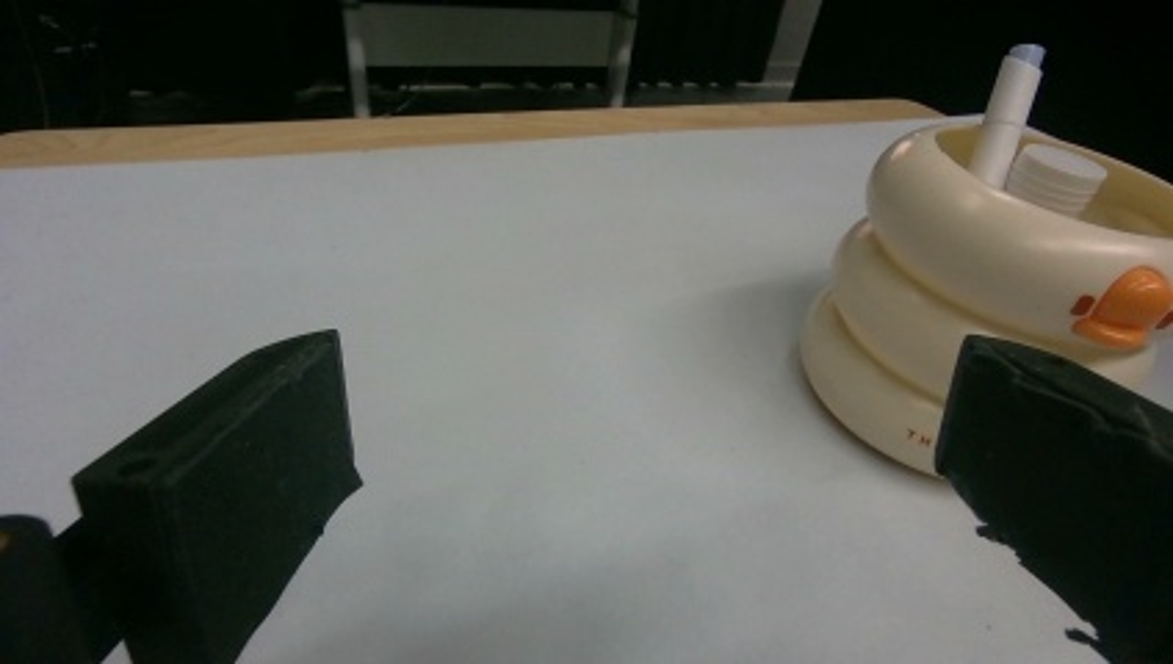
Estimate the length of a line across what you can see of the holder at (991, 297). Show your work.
True span ≈ 12.9 cm
Edge pixels: (844, 424), (1121, 164)
Span in the image = √((1121 - 844)² + (424 - 164)²) = 380 px
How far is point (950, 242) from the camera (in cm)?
17.2
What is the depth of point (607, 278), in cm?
28.4
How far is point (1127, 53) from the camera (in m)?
0.816
